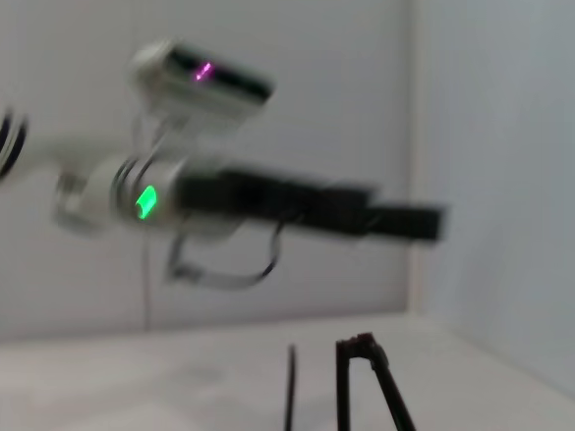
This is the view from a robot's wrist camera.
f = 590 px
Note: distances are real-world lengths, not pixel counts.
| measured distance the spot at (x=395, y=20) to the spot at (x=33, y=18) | 41.9 centimetres |
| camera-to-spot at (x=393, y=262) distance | 81.3 centimetres |
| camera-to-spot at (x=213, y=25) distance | 68.0 centimetres |
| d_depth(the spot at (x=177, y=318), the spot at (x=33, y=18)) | 11.7 centimetres |
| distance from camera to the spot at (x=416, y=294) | 81.4 centimetres |
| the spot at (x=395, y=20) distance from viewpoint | 75.1 centimetres |
